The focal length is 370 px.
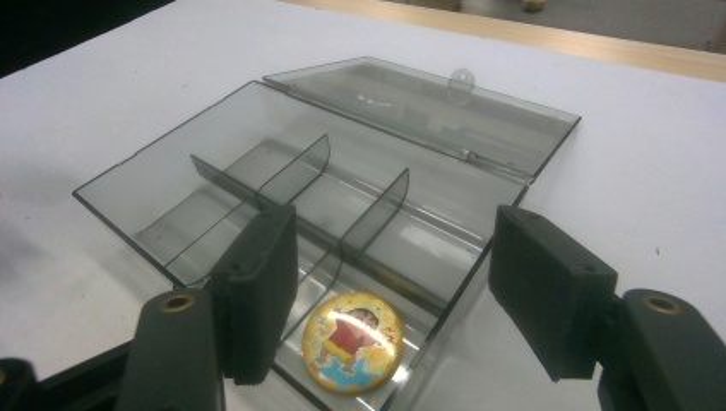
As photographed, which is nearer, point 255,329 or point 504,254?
point 255,329

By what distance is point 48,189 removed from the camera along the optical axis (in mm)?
254

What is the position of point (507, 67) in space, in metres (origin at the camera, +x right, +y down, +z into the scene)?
(0.124, -0.118, 0.317)

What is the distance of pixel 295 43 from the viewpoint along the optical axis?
0.378 meters

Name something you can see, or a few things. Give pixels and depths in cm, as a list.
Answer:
- round cartoon badge [351, 339]: 15.8 cm

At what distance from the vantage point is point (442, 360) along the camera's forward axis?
159mm

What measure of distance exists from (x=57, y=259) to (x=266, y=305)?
0.695ft

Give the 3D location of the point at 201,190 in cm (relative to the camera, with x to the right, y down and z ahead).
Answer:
(-10.4, -0.9, 23.9)

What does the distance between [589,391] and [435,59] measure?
0.921ft

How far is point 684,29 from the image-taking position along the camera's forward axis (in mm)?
1775

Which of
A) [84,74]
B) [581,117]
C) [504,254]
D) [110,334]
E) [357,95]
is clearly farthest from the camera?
[84,74]

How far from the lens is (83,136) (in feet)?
0.967

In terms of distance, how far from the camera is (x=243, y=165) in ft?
0.833

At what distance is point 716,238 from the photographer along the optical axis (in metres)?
0.190

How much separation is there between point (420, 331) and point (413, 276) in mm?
31

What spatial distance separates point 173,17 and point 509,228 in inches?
19.70

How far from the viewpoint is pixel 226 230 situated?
216 mm

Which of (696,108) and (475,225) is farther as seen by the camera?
(696,108)
